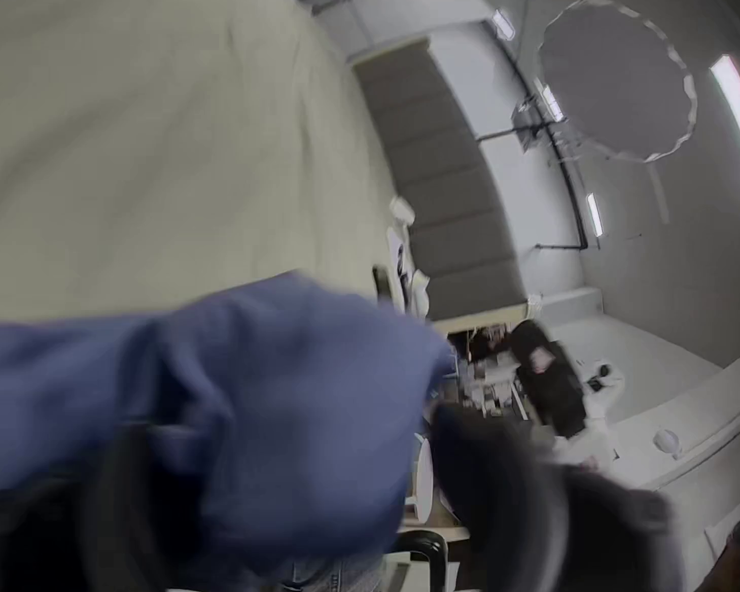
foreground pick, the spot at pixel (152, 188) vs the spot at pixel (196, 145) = The spot at pixel (152, 188)
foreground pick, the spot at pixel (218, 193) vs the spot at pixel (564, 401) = The spot at pixel (218, 193)
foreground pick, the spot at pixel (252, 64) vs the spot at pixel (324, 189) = The spot at pixel (252, 64)
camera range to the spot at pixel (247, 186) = 18.6cm
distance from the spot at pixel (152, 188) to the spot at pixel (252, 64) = 21.7cm
